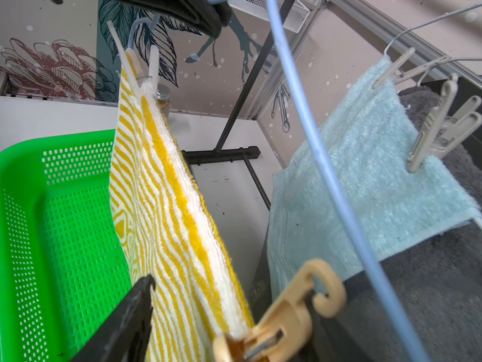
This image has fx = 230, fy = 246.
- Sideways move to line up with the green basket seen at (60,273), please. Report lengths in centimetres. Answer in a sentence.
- Seen from the wrist camera, the green basket seen at (60,273) is offset from the fingertips by 24.8 centimetres to the left.
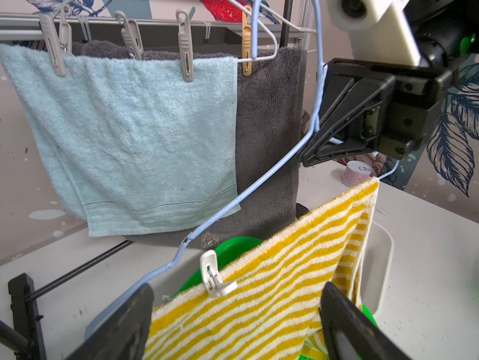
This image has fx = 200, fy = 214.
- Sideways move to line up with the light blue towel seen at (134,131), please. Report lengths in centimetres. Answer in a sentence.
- Seen from the wrist camera, the light blue towel seen at (134,131) is offset from the fingertips by 14.3 centimetres to the left.
